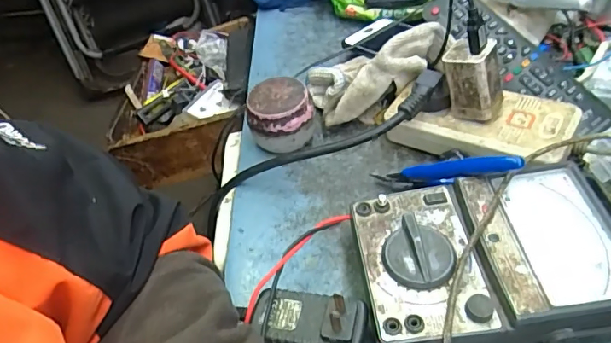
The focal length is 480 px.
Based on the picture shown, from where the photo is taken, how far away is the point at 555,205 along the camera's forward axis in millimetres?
333

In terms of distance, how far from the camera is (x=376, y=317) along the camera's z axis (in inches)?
11.54

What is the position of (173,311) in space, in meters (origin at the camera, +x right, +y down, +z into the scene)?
(-0.073, 0.078, 0.268)

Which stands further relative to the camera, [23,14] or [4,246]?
[23,14]

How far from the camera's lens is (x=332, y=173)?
0.431 meters

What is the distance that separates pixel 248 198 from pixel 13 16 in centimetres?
249.4

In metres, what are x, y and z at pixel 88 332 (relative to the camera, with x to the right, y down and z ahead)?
(-0.108, 0.080, 0.240)

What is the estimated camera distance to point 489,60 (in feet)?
1.198

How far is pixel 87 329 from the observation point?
0.782 feet

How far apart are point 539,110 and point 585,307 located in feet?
0.572

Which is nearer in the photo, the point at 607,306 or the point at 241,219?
the point at 607,306

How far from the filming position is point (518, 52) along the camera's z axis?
0.442m

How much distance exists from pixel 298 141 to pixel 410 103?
0.106 m

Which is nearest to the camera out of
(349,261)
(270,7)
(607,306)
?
(607,306)

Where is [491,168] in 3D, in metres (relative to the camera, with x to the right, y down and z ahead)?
(0.128, -0.002, 0.334)

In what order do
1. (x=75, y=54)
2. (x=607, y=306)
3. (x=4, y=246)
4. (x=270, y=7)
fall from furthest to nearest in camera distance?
(x=75, y=54)
(x=270, y=7)
(x=607, y=306)
(x=4, y=246)

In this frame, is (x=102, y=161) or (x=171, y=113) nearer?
(x=102, y=161)

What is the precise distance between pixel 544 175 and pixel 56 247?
1.027ft

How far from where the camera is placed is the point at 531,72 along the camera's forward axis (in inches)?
17.02

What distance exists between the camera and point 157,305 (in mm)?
267

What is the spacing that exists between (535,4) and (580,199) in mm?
255

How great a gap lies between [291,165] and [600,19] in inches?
13.42

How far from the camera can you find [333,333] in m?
0.287
